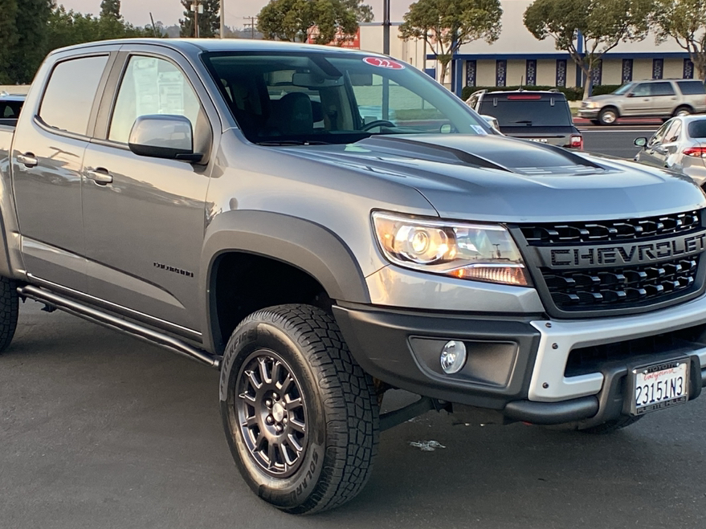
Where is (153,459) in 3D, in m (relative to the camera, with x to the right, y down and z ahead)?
(-0.93, 0.90, 4.41)

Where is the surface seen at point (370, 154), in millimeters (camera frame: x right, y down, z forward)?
(74, -462, 4039)

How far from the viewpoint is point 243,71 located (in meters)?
4.59

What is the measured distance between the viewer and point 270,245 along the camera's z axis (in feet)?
12.4

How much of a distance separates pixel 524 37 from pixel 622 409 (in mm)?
53863

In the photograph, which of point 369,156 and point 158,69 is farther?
point 158,69

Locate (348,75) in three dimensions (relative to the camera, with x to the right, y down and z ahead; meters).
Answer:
(-0.02, -0.98, 4.97)

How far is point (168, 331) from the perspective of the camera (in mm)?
4547

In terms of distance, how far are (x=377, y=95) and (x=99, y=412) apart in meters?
2.23

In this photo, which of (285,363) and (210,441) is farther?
(210,441)

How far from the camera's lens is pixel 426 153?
4.09 meters

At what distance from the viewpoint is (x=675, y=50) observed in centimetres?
5369

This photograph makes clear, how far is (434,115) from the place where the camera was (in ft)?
16.5

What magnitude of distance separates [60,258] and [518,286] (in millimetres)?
2813

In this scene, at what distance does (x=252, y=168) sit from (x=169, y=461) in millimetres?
1430

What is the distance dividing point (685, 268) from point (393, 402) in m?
2.02

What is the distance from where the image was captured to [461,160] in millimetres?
3927

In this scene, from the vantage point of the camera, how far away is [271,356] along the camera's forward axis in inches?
151

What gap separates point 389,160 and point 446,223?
589 millimetres

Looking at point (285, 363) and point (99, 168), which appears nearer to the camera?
point (285, 363)

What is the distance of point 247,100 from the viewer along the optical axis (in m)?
4.44
